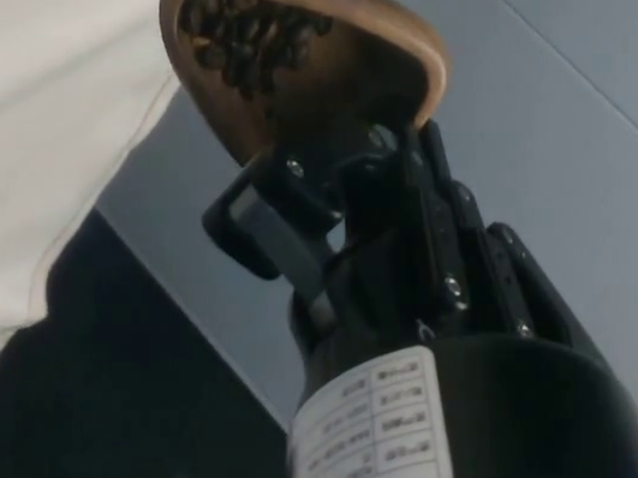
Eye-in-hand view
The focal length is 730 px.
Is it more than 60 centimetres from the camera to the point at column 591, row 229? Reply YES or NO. YES
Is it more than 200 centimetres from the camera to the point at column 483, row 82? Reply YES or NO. NO
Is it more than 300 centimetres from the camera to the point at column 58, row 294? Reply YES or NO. NO
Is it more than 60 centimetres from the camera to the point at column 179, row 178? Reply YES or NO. YES
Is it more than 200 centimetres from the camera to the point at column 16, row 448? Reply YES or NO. NO
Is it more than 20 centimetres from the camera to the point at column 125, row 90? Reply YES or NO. YES
